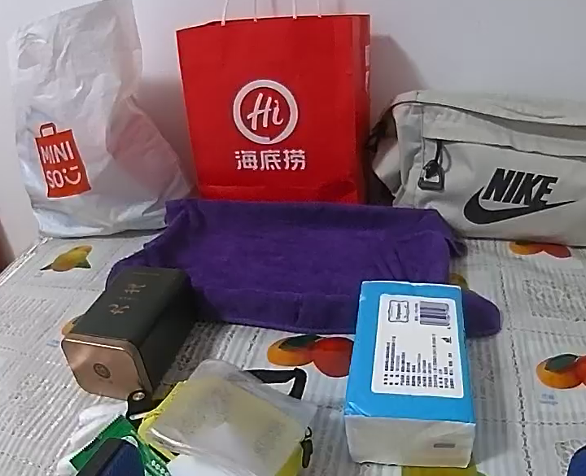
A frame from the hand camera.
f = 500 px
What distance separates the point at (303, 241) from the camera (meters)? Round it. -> roughly 0.63 m
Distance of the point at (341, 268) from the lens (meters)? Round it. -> roughly 0.56 m
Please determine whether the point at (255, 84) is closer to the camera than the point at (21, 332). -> no
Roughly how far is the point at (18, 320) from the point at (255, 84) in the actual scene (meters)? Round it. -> roughly 0.41 m
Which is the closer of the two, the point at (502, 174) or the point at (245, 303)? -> the point at (245, 303)
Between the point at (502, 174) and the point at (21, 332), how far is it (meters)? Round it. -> roughly 0.60 m
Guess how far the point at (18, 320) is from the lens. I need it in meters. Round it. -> roughly 0.53 m
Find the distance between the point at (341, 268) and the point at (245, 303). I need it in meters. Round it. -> roughly 0.13 m
